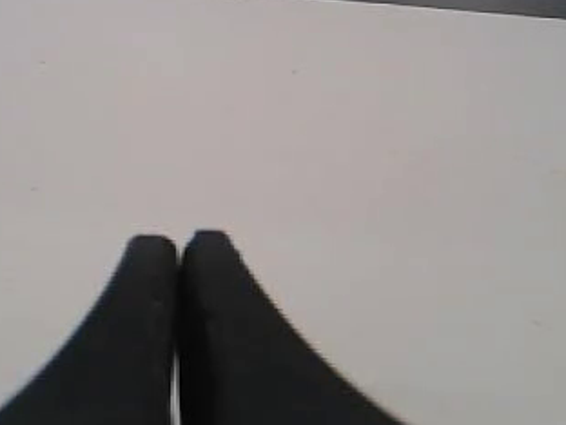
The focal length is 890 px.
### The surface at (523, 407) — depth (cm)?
38.2 cm or so.

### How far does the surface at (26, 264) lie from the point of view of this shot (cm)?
It's 40.1 cm away.

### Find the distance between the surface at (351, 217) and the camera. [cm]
The surface at (351, 217) sits about 46.4 cm away.

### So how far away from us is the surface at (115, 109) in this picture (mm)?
It's roughly 516 mm from the lens.

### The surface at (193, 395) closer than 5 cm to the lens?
Nope.

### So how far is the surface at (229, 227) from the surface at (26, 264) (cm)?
Straight line: 10.0 cm.

